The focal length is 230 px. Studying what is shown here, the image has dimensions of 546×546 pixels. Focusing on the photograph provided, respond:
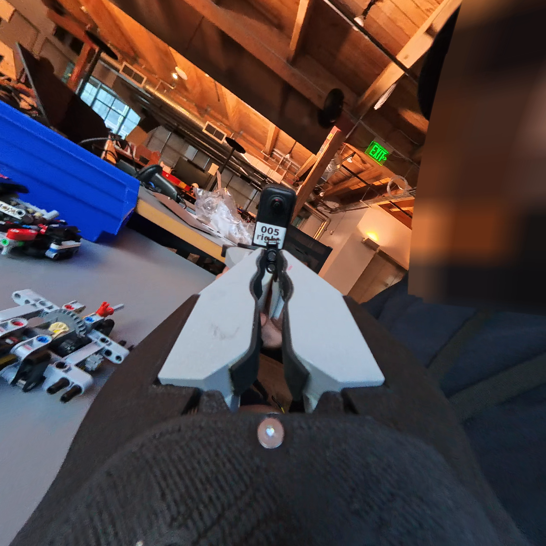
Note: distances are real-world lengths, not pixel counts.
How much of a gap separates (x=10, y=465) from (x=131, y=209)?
43.2 centimetres

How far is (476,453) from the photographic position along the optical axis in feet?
0.49

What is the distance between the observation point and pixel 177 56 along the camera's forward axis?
15.433 ft

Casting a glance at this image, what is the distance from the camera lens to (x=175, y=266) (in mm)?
451

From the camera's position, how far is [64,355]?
0.461ft

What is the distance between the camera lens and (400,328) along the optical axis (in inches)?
10.39

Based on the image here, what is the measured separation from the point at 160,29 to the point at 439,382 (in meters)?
5.36

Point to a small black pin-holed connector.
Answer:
(270,263)

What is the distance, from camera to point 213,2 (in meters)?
3.05

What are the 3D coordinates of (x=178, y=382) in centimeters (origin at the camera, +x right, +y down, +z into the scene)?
(-2.6, 3.1, 6.4)

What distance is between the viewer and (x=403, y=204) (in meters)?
4.63

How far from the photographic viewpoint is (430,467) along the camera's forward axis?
4.5 cm

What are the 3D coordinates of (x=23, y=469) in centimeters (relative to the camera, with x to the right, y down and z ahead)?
(-10.8, 8.5, 9.9)

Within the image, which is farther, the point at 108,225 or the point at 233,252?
the point at 108,225

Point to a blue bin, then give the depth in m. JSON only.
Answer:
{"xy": [59, 177], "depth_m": 0.295}

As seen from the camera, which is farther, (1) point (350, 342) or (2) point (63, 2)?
(2) point (63, 2)

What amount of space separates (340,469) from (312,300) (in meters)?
0.05

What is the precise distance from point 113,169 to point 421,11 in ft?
11.52
